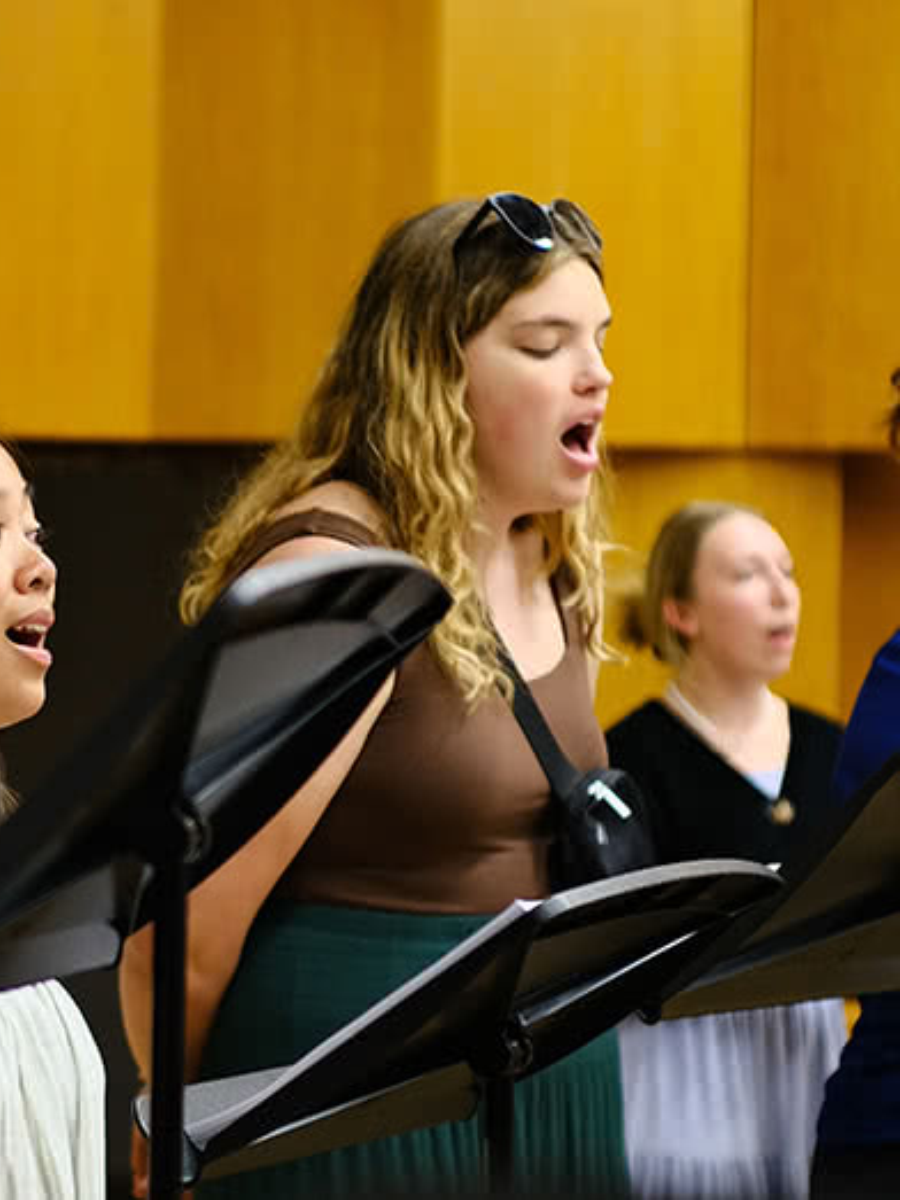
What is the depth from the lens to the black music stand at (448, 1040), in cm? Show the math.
Opposite edges: (197, 1181), (755, 866)
Real size across the view ≈ 39.7 cm
Size in the image = √((755 - 197)² + (1181 - 866)²) = 641 px
Focal length ≈ 5740 px
Distance from the camera = focal length · real size / size in the image = 5740 · 39.7 / 641 = 355.5 cm
